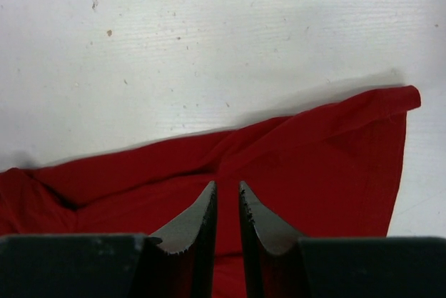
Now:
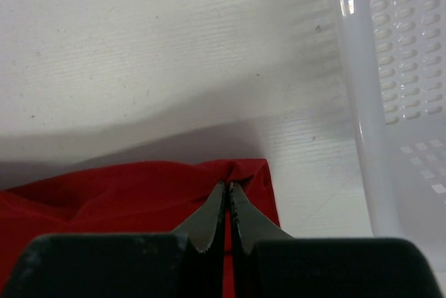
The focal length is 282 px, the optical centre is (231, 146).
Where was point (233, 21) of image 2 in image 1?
out of view
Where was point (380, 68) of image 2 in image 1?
out of view
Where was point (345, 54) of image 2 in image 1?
out of view
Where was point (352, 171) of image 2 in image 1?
out of view
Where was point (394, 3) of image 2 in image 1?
out of view
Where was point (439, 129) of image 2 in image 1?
out of view
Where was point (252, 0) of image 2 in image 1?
out of view
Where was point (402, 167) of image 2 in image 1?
out of view
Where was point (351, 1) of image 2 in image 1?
out of view
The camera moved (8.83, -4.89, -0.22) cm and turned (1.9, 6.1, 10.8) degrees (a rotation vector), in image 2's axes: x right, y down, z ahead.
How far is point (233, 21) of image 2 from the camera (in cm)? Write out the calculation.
Same point in image 1: out of view, so can't triangulate
Depth ≈ 20.6 cm
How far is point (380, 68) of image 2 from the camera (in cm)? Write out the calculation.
Same point in image 1: out of view, so can't triangulate
Depth ≈ 20.9 cm
